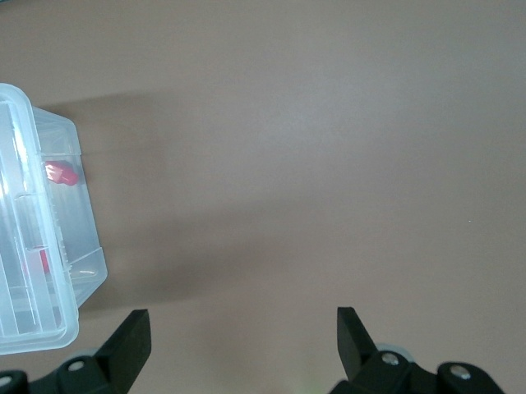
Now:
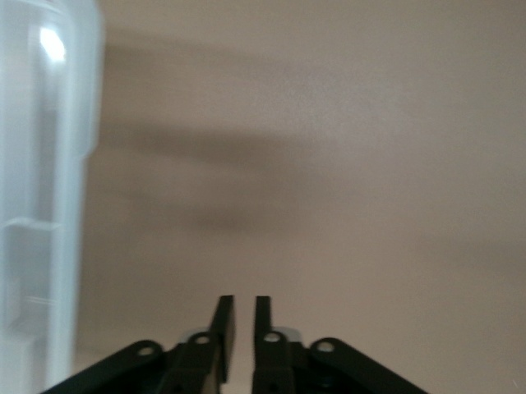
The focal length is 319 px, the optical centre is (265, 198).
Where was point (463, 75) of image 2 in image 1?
[355, 45]
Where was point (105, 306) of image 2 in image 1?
[198, 252]
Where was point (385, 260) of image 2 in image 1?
[354, 164]
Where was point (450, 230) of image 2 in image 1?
[385, 132]
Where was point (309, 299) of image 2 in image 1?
[319, 204]
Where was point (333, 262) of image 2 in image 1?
[324, 176]
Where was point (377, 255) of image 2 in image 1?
[349, 162]
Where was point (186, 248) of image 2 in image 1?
[236, 197]
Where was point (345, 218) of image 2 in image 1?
[321, 147]
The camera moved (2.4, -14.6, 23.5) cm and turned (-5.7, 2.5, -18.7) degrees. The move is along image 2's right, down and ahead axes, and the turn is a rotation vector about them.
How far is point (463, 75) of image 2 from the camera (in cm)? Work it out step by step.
Same point in image 1: (355, 45)
Lens distortion: small
With the camera's turn undone = (355, 45) rotated by (5.7, -2.5, 18.7) degrees = (395, 44)
Parallax in x = 395 − 463 = -68 px
Pixels from centre = 395 − 265 = 130 px
Depth = (focal length × move right − pixels from centre × move ahead) / parallax = (319 × 2.4 − 130 × 23.5) / (-68) = (765.6 − 3055) / (-68) = -2289.4 / (-68) = 33.7 cm
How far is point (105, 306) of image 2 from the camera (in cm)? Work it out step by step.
Same point in image 1: (198, 252)
Lens distortion: small
With the camera's turn undone = (198, 252) rotated by (5.7, -2.5, 18.7) degrees = (175, 194)
Parallax in y = 194 − 306 = -112 px
Pixels from centre = 194 − 198 = -4 px
Depth = (focal length × move down − pixels from centre × move ahead) / parallax = (319 × (-14.6) − (-4) × 23.5) / (-112) = (-4657.4 − (-94)) / (-112) = -4563.4 / (-112) = 40.7 cm
